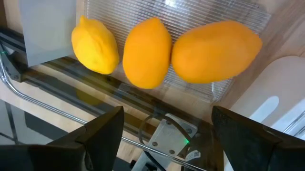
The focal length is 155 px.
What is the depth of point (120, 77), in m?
0.232
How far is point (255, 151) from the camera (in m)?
0.067
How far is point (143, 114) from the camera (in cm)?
24.7
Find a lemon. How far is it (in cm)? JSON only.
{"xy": [95, 45], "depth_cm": 16.9}
